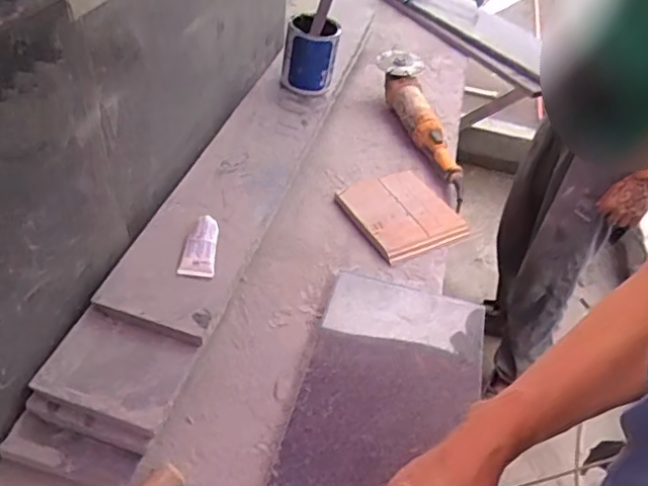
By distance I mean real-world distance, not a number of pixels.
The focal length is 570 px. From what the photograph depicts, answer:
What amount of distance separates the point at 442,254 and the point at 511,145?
187.2cm

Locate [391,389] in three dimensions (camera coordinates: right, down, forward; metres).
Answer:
(0.086, 0.186, 0.725)

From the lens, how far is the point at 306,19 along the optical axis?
110.7 centimetres

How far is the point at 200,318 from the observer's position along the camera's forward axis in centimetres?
69.1

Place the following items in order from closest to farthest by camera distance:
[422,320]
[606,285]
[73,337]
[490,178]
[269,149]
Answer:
[73,337], [422,320], [269,149], [606,285], [490,178]

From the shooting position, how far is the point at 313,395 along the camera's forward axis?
70.2cm

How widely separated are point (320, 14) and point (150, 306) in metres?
0.673

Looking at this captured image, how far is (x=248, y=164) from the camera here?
937mm

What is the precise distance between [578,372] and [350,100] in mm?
952

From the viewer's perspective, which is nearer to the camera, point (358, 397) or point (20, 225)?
point (20, 225)

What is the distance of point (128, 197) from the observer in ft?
2.485

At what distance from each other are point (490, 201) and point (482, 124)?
36.3 centimetres

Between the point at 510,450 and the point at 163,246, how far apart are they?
1.663 feet

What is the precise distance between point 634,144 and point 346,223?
680 mm

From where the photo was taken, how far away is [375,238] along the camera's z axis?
94.0cm

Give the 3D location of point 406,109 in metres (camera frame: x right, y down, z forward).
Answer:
(0.174, -0.281, 1.195)

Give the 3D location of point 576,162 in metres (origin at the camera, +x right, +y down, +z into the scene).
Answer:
(0.547, -0.174, 1.230)

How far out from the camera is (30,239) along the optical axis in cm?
57.7

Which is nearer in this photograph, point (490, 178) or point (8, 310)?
point (8, 310)

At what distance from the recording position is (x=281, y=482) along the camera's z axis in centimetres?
61.8

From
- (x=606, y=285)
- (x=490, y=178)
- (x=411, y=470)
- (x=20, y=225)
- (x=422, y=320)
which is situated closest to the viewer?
(x=411, y=470)

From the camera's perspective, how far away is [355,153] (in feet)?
3.785
